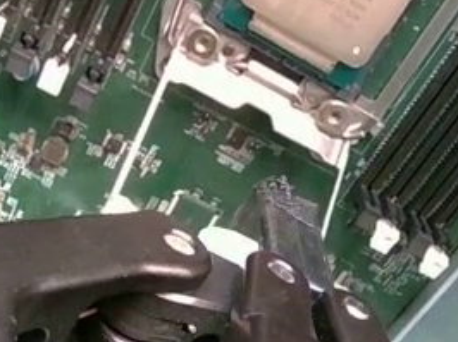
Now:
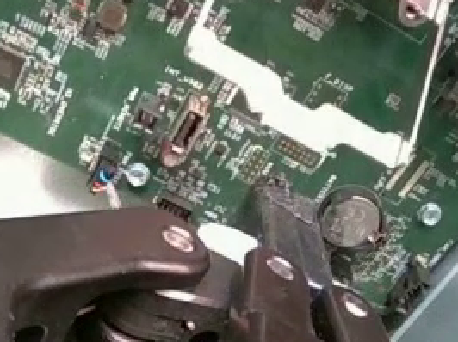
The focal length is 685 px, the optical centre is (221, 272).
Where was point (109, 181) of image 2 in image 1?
hidden
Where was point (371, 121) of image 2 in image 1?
hidden
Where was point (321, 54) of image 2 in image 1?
[243, 183]
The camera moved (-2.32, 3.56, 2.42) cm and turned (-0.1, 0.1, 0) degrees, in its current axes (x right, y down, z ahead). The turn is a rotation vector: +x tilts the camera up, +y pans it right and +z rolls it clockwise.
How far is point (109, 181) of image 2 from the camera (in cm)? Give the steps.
In image 1: hidden, so can't triangulate
Depth by eye: about 23.0 cm
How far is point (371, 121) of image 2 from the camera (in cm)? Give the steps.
In image 1: hidden, so can't triangulate
Depth by eye: about 21.8 cm
